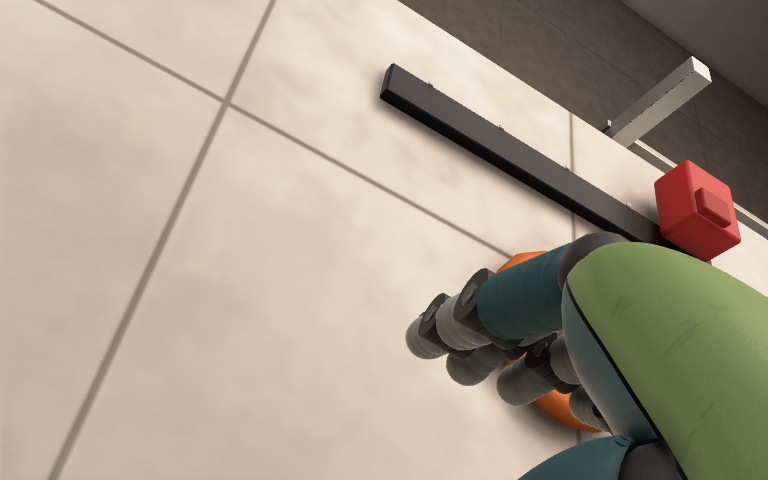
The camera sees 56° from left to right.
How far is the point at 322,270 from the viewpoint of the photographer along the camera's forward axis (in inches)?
14.41

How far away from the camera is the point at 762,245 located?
2.130 ft

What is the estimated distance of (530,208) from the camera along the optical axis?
0.49 meters

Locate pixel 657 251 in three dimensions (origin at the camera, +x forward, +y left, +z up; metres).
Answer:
(0.126, -0.048, -0.002)

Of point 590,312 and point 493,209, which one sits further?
point 493,209

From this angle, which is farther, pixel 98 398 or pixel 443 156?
pixel 443 156

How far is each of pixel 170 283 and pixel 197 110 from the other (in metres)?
0.10

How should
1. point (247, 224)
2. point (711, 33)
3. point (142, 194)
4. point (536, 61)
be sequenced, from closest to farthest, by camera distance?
point (142, 194), point (247, 224), point (536, 61), point (711, 33)

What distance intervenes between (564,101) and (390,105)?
2.10 meters

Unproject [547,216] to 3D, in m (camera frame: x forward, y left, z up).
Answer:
(0.495, -0.112, 0.016)

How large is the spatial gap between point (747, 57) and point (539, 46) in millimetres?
1335

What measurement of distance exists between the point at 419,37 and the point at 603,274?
0.43m

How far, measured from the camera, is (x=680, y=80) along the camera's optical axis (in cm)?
87.9

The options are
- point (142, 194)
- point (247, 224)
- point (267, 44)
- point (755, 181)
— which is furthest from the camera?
point (755, 181)

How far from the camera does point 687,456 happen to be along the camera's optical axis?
0.09 m

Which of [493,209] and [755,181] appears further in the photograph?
[755,181]

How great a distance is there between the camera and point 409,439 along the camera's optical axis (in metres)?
0.34

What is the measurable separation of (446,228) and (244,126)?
0.437ft

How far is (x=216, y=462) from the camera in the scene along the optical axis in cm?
28.8

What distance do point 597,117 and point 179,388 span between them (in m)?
2.42

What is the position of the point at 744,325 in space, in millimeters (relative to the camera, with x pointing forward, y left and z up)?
(100, -50, -12)

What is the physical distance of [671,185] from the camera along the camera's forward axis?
1.815 feet

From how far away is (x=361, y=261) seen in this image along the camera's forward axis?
38.3 centimetres
